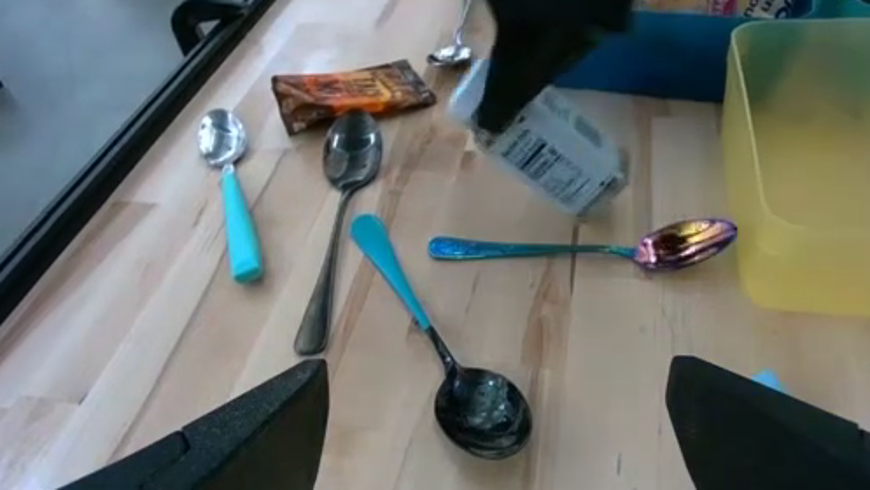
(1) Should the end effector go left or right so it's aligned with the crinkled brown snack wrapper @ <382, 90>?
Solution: Left.
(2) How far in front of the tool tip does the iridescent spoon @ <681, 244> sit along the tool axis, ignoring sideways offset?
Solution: 8.2 in.
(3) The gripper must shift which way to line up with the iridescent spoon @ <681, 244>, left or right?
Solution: Right.
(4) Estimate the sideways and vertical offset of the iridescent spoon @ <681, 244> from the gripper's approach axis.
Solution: Right by 4.7 in, down by 1.3 in.
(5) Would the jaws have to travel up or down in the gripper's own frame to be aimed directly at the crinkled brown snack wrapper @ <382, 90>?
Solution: Up.
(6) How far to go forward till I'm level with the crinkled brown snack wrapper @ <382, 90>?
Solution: 15.7 in.
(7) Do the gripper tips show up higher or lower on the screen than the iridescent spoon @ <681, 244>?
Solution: Lower.
